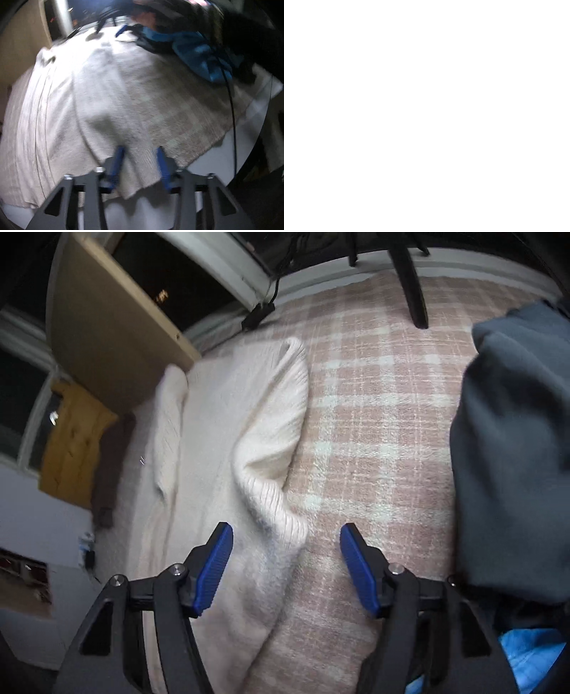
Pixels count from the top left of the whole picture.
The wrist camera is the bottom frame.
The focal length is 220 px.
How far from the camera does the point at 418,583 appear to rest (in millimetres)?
61

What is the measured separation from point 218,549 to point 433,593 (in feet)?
0.304

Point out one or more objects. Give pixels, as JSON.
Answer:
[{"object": "sweater", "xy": [221, 445]}, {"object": "black stand leg", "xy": [413, 296]}, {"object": "blanket", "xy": [374, 410]}]

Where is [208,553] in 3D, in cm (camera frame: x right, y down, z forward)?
(-3.3, 3.6, 8.6)

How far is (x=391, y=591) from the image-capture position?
6.4 centimetres

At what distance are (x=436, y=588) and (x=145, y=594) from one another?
0.111 metres

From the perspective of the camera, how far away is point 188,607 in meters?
0.058

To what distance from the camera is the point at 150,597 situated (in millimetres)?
59

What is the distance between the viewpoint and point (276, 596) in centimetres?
12.9

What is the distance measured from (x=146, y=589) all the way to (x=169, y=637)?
0.030 m

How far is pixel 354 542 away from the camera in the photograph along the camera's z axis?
95mm

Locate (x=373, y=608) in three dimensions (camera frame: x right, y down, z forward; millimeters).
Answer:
(31, 48, 60)

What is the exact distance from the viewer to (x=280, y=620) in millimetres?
144

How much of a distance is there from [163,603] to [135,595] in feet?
0.061

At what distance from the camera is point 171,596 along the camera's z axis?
0.056 meters
